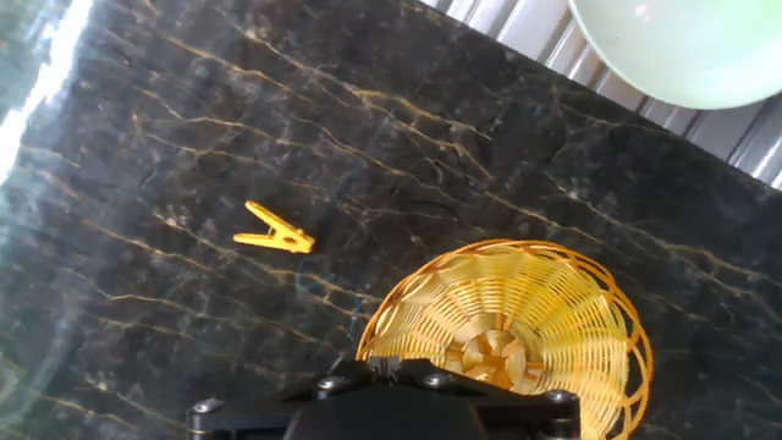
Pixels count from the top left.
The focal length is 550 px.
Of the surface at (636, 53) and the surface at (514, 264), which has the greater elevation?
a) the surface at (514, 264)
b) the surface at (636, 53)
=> b
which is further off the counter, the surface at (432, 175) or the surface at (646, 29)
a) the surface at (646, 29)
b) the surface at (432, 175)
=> a
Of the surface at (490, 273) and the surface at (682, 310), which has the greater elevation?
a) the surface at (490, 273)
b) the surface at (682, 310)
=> a
